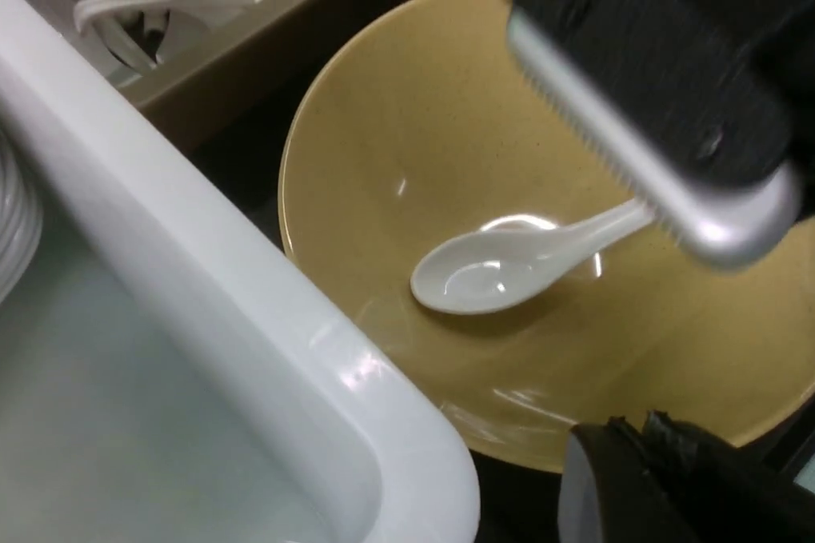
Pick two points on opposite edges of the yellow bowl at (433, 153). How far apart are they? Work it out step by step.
Actual size ≈ 21.9 cm
Edge pixels: (295, 118), (805, 399)
Apparent size = √((805 − 295)² + (399 − 118)²) = 582 px
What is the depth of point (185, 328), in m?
0.29
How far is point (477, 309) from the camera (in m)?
0.33
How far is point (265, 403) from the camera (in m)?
0.25
